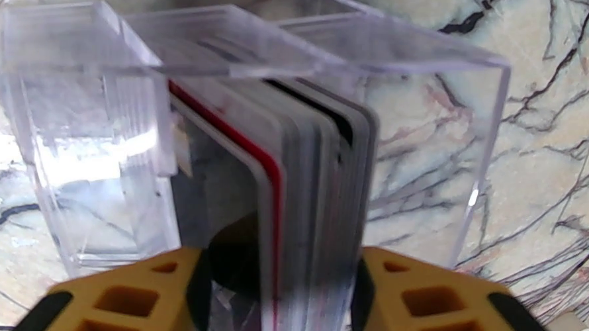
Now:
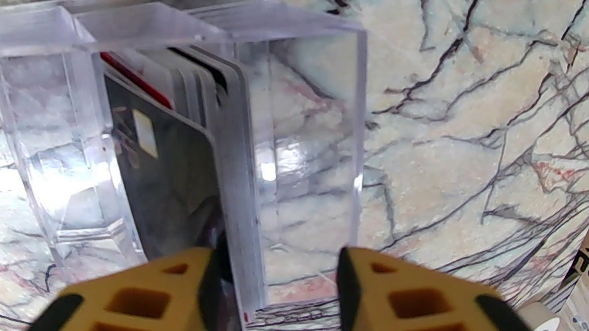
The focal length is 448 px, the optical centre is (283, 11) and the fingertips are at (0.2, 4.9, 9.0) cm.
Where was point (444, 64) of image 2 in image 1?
[559, 74]
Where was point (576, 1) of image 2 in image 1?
out of view
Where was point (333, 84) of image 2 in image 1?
[468, 92]
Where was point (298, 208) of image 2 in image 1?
[408, 221]
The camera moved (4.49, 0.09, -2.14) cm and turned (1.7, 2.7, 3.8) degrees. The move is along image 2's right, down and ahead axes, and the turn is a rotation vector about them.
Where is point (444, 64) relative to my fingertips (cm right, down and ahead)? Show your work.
In image 1: (559, 74)
Lens distortion: too large to triangulate
Depth by eye ≈ 20.2 cm
Right of the camera ≈ 7.7 cm
Down from the camera ≈ 2.5 cm
Offset = (right, down, depth) − fingertips = (7.7, 2.5, 20.2) − (0.2, 4.9, 9.0) = (7.5, -2.4, 11.2) cm
Would the fingertips close on that exact spot? no
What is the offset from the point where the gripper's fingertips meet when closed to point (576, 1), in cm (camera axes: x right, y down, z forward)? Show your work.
In image 1: out of view, so can't triangulate
Depth by eye ≈ 22.9 cm
Right of the camera ≈ 18.1 cm
Down from the camera ≈ -0.6 cm
Offset = (right, down, depth) − fingertips = (18.1, -0.6, 22.9) − (0.2, 4.9, 9.0) = (17.9, -5.5, 13.9) cm
Would the fingertips close on that exact spot? no
